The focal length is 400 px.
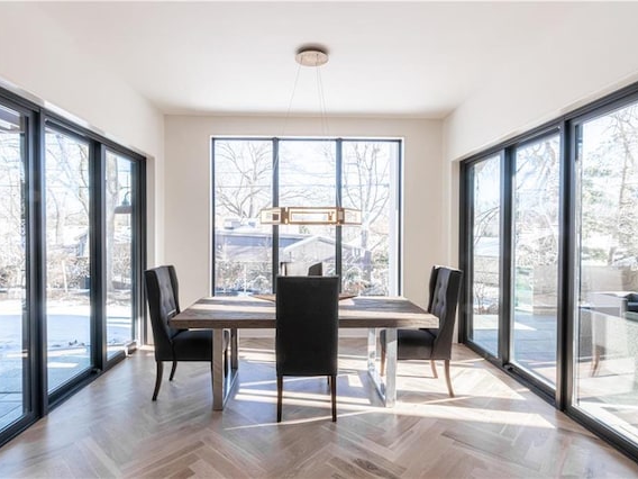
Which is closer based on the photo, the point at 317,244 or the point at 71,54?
the point at 71,54

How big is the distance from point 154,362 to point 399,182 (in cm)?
360

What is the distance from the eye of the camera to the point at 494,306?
4.30 meters

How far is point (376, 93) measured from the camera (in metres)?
4.19

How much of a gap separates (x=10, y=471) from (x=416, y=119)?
5.00 meters

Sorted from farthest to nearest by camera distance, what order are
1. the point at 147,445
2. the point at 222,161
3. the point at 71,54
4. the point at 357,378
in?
1. the point at 222,161
2. the point at 357,378
3. the point at 71,54
4. the point at 147,445

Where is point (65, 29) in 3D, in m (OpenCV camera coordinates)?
(-1.81, -1.49, 2.84)

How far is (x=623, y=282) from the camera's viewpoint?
2594 mm

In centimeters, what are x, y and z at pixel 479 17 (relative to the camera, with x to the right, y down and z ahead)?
(107, -148, 271)

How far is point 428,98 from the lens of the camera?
435cm

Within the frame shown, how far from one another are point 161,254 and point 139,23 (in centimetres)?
285

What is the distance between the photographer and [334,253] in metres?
5.30

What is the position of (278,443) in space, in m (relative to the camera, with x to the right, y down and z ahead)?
(-0.26, 1.30, 2.58)

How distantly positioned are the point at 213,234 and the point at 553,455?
163 inches

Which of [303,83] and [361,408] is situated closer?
[361,408]

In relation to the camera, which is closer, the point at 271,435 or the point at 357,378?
the point at 271,435

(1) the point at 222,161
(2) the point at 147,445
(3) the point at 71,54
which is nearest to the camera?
(2) the point at 147,445

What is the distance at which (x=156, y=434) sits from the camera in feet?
8.75

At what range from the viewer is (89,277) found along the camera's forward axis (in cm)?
374

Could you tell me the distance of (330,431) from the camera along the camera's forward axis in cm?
275

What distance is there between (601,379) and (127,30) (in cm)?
410

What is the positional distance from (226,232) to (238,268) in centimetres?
50

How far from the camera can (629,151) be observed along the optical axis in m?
2.55
